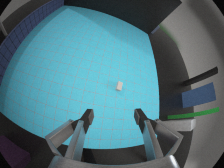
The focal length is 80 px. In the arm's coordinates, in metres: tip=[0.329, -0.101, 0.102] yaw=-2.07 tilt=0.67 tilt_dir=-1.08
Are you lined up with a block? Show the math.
Block: at (119, 86)
Where the gripper would land if lowered straight down: (95, 111)
Gap right in the picture ≈ 0.086 m
Gap up in the picture ≈ 0.097 m
Picture right, in the arm's axes = (cos(yaw), sin(yaw)) = (cos(-2.07), sin(-2.07)) = (-0.479, -0.878)
Picture up, in the arm's axes = (-sin(yaw), cos(yaw)) = (0.878, -0.479)
Move = gap right × picture right + gap up × picture up = 0.086 × (-0.479, -0.878) + 0.097 × (0.878, -0.479) = (0.044, -0.122) m
New position = tip + move = (0.329, -0.101) + (0.044, -0.122) = (0.373, -0.223) m
Length of the move = √(0.044² + (-0.122)²) = 0.130 m
Lined up (within 0.02 m)? 0.130 ≥ 0.02, so no
